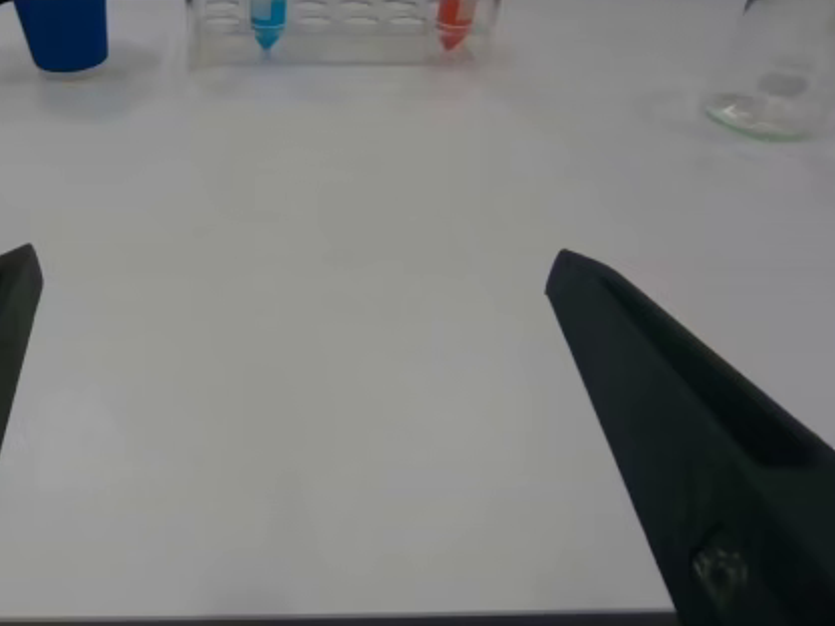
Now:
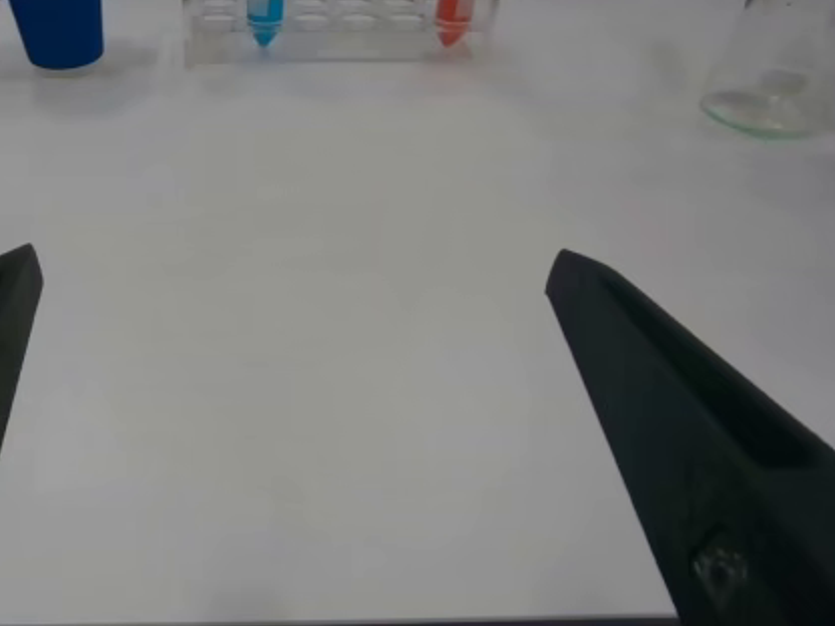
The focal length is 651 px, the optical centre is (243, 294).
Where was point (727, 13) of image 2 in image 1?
[727, 16]
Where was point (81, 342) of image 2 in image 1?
[84, 341]
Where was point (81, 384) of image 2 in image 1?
[84, 383]
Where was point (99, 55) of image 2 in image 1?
[103, 58]
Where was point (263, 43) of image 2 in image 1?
[266, 46]
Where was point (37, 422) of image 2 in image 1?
[40, 420]
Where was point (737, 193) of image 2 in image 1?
[737, 195]
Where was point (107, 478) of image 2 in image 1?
[109, 476]
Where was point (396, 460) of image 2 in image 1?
[396, 459]
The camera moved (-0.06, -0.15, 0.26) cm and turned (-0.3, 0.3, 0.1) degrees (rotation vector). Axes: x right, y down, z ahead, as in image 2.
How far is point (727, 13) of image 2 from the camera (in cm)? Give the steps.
In image 1: (727, 16)
Lens distortion: small
With the camera's turn undone = (727, 16) rotated by (0.3, -0.3, -0.1) degrees = (722, 12)
Shift in x = 722 - 727 = -5 px, too small to triangulate
Depth ≈ 58.6 cm
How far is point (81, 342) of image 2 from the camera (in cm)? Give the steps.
In image 1: (84, 341)
Lens distortion: small
With the camera's turn undone = (84, 341) rotated by (0.3, -0.3, -0.1) degrees = (81, 338)
Shift in y = 338 - 342 = -4 px, too small to triangulate
Depth ≈ 30.1 cm
